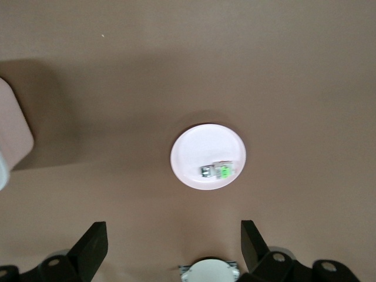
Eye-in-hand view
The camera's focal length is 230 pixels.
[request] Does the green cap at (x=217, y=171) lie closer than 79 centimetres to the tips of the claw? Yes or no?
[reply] yes
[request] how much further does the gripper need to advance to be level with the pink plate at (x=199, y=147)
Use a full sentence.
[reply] Projected onto the approach axis, the distance from the fingertips to the pink plate at (x=199, y=147) comes to 40.1 centimetres.
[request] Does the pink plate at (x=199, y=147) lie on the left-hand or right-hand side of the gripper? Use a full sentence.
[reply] In the photo, the pink plate at (x=199, y=147) is found to the right of the gripper.
